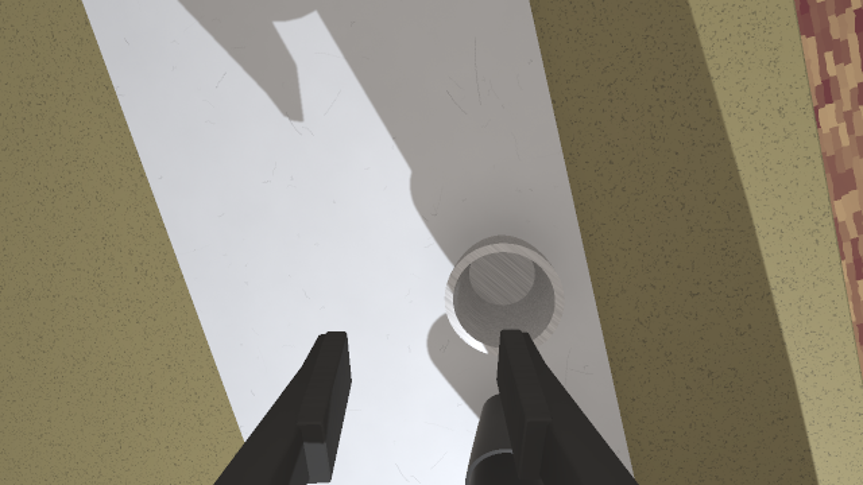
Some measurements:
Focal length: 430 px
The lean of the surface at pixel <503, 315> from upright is 8 degrees.
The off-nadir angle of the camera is 14 degrees.
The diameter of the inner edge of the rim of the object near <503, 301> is 4.8 cm.
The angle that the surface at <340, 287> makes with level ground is 0 degrees.
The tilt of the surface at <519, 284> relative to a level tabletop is 0 degrees.
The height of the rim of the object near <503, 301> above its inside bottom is 5.0 cm.
